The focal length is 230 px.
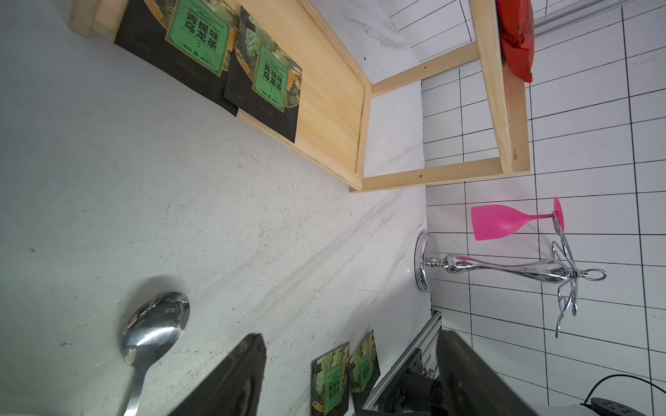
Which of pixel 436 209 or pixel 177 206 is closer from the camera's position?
pixel 177 206

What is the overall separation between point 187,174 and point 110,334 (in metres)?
0.113

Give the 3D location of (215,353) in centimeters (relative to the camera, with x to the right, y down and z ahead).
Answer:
(-11.3, 11.8, 20.4)

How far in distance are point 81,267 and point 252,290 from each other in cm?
12.3

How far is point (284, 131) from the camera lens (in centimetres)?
24.3

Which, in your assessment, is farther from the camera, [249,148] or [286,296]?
[286,296]

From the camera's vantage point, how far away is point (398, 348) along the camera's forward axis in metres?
0.504

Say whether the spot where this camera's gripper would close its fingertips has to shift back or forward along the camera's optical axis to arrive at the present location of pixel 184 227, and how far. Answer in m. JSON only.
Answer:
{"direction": "forward", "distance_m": 0.093}

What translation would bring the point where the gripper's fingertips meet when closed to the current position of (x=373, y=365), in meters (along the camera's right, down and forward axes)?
(0.050, 0.208, 0.318)

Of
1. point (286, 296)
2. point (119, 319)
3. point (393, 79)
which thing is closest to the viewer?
point (119, 319)

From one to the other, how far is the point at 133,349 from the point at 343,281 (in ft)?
0.815

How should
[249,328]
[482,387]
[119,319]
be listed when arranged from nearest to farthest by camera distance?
[482,387] → [119,319] → [249,328]

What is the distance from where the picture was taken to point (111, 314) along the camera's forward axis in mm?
153

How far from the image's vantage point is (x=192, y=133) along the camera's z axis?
196mm

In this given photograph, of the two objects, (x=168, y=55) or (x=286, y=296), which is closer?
(x=168, y=55)

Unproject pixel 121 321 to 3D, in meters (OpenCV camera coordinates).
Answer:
(-0.150, 0.071, 0.157)

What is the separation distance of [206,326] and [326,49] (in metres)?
0.336

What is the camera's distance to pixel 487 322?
0.650 metres

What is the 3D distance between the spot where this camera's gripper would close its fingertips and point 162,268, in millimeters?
159

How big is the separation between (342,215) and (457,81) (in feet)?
2.012

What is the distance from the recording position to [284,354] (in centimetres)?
26.4

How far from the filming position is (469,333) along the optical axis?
0.676 metres

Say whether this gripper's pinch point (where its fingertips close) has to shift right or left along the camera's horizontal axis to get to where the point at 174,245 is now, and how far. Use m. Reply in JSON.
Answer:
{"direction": "left", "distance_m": 0.133}

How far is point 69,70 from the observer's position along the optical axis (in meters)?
0.142

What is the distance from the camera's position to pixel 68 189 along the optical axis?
0.459 feet

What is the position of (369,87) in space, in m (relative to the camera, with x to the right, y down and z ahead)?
(0.044, -0.197, 0.404)

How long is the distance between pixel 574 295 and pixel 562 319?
15.0cm
